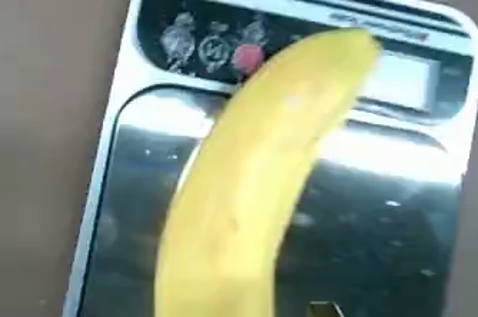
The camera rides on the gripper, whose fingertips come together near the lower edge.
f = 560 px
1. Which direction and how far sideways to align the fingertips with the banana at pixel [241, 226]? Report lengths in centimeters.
About 2.9 centimeters to the right, I think.
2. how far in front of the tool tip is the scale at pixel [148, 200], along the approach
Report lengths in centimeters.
Looks like 6.9 centimeters.
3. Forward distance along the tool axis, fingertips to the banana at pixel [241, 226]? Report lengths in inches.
About 1.3 inches along the axis.
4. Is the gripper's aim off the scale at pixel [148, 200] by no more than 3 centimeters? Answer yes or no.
Yes
